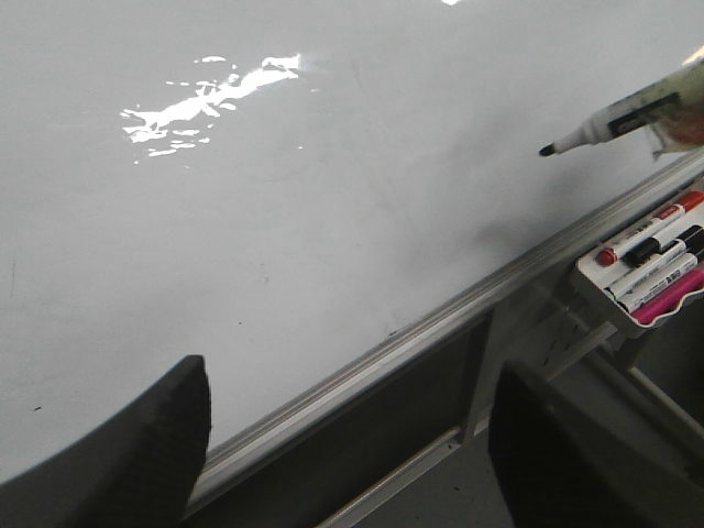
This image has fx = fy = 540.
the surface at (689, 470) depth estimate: 1.07 metres
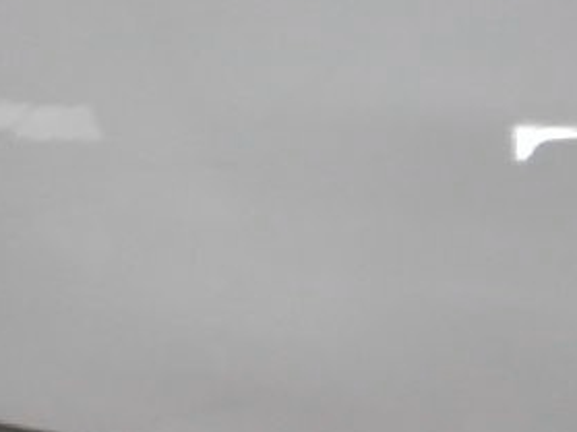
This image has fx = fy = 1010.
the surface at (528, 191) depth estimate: 0.27 metres
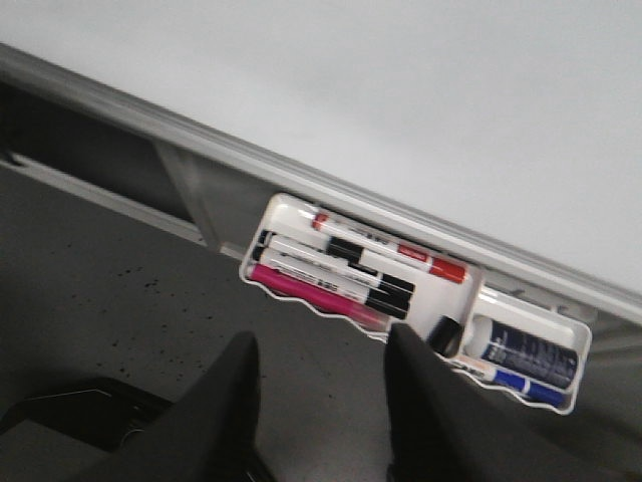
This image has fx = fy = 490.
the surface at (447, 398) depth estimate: 0.08 metres
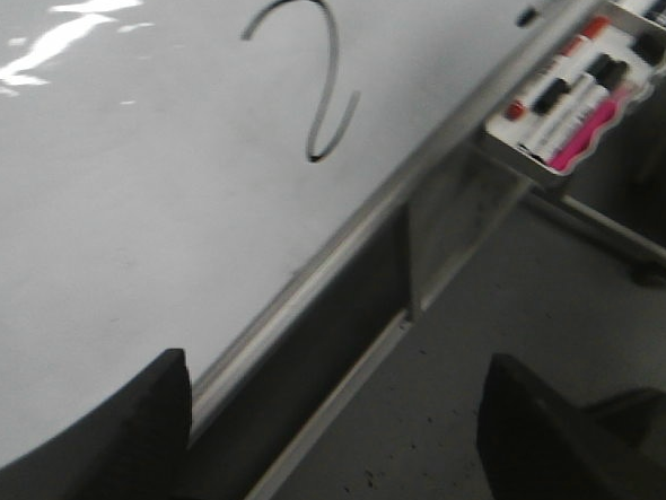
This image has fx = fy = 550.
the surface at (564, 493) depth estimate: 0.08 metres
